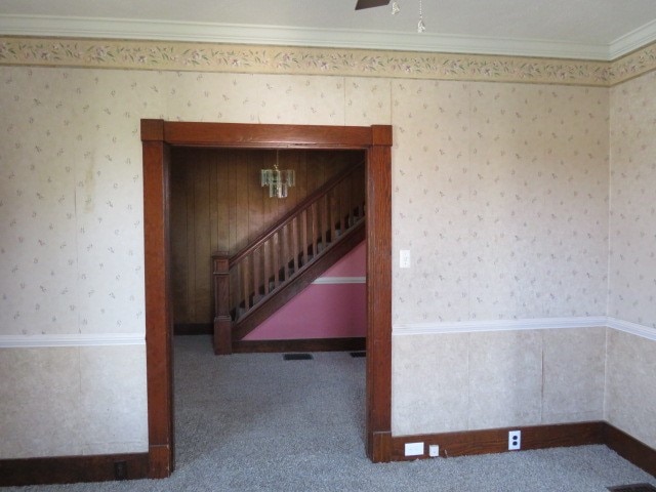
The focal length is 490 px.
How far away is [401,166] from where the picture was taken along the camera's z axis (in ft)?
10.7

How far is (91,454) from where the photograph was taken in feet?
10.1

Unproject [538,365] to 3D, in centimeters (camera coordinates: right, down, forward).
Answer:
(148, 84, 348)

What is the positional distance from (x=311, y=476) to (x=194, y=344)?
3583 millimetres

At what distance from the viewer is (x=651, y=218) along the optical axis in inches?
124

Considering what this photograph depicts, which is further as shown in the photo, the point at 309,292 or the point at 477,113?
the point at 309,292

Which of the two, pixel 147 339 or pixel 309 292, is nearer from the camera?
pixel 147 339

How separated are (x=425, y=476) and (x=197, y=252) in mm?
4660

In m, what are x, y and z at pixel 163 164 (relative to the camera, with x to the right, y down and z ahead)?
(-1.02, -0.50, 3.06)

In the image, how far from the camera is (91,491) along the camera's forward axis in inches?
116

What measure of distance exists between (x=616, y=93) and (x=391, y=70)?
1.61 meters

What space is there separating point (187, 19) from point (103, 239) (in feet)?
4.68

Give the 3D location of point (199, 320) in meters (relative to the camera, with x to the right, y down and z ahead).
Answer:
(-1.80, 1.04, 6.91)

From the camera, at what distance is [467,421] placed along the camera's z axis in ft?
11.2

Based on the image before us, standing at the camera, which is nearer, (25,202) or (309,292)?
(25,202)

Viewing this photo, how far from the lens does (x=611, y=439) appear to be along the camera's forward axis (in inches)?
137

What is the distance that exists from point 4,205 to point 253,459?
7.39 ft

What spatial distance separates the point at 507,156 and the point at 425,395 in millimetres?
1721

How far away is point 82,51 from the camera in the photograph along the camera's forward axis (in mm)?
2992

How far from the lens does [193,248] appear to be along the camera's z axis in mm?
6844

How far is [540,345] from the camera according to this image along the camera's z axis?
348 cm
